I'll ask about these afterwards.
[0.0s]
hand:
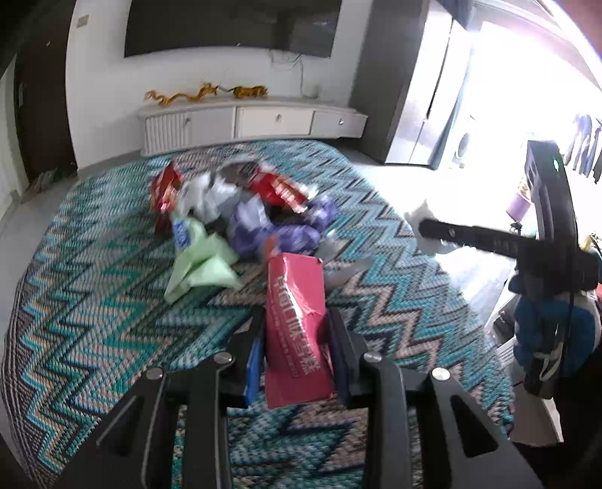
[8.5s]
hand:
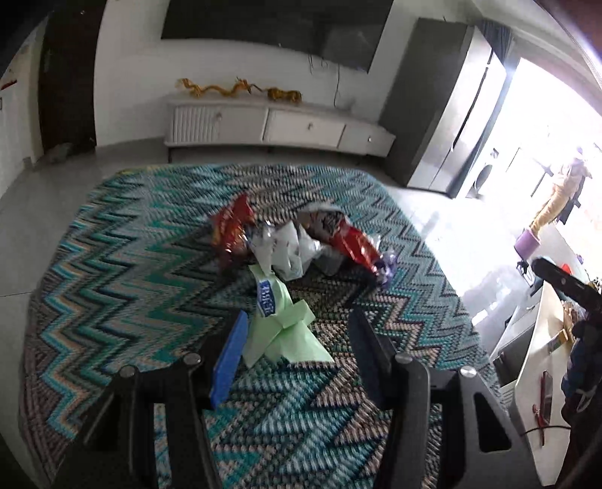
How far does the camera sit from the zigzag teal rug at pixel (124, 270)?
Around 19.7 centimetres.

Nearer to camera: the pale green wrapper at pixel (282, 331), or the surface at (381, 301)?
The pale green wrapper at pixel (282, 331).

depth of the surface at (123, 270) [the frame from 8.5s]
Around 19.7 centimetres.

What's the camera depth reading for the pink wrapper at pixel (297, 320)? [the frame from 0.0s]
Around 10.1 centimetres.

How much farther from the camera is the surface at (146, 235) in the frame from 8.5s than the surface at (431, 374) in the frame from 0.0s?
17.1 centimetres.

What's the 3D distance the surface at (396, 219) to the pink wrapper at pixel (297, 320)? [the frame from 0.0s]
Around 29.7 centimetres.

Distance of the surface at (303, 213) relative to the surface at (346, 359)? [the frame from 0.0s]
Around 19.4 centimetres.

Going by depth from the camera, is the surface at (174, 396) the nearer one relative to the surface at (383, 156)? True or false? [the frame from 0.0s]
True.

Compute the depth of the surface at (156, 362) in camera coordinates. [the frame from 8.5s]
Around 15.2 centimetres.

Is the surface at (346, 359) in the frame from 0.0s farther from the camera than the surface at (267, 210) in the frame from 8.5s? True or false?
False.

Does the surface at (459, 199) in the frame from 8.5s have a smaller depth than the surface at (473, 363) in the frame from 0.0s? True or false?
False.

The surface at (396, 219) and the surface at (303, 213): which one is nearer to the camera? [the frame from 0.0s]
The surface at (303, 213).

